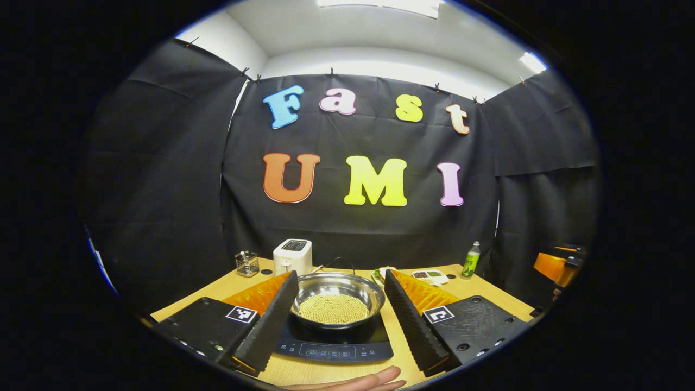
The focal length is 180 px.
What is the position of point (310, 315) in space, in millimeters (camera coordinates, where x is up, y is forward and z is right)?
(-337, 339, -93)

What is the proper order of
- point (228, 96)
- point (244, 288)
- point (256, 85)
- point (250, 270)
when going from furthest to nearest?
point (256, 85), point (228, 96), point (250, 270), point (244, 288)

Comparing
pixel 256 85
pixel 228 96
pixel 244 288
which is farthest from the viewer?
pixel 256 85

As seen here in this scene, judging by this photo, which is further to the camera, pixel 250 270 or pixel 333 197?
pixel 333 197

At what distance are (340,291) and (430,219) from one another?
671 millimetres

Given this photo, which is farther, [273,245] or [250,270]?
[273,245]

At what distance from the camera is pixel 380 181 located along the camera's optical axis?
3.082 ft

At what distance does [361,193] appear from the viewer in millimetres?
929

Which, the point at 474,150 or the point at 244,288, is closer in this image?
the point at 244,288

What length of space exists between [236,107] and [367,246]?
1.38 metres

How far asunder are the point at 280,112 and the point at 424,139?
93.5 centimetres

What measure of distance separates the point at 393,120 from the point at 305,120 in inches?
21.34

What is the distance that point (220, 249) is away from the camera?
0.75 m

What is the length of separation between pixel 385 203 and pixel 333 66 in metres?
1.30

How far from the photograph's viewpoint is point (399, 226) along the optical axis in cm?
90.1

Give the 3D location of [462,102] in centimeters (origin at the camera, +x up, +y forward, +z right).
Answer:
(88.6, 97.2, 94.2)

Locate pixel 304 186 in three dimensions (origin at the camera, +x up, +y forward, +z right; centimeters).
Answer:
(6.9, 89.5, -22.5)

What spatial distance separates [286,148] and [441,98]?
1217 millimetres

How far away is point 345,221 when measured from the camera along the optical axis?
908mm

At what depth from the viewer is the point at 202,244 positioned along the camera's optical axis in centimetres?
64.7

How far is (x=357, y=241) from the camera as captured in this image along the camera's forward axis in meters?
0.90

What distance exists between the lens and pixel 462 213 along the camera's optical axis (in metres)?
0.86

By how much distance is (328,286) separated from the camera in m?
0.49
